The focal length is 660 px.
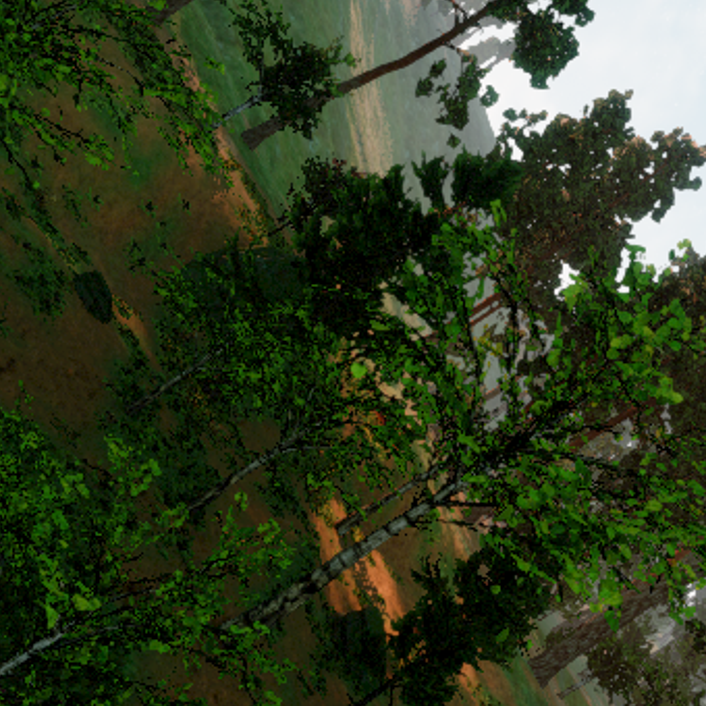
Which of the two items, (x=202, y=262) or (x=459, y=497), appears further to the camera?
(x=459, y=497)

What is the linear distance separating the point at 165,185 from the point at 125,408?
447 inches

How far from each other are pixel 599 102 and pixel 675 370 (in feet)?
63.5

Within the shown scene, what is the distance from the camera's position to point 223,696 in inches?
585

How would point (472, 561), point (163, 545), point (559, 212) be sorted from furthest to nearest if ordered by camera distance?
point (559, 212)
point (472, 561)
point (163, 545)

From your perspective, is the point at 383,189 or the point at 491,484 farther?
the point at 383,189

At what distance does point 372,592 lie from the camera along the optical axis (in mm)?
28813

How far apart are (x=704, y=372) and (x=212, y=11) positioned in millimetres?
42258

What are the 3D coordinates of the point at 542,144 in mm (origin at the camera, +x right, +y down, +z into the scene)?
(12861, -13719, 43876)

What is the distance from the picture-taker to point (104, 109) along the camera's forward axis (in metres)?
26.3

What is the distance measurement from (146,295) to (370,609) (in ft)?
47.2

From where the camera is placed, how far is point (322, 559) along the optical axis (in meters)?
25.7

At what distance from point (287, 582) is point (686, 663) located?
5998 centimetres

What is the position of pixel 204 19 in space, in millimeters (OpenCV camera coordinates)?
(-8593, -20409, 45623)

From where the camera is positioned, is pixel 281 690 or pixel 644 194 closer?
pixel 281 690

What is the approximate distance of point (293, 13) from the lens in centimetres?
6104

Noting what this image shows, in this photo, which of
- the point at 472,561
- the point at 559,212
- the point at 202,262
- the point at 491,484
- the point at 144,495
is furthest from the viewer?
the point at 559,212

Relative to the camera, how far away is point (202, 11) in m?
46.3

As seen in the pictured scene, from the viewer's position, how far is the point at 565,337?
144ft

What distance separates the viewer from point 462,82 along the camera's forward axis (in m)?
40.3

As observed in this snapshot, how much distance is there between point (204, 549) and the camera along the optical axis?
18.2m

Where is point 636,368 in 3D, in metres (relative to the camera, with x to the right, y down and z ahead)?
(5.18, 0.29, 11.41)

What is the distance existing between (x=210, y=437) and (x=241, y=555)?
1716 centimetres
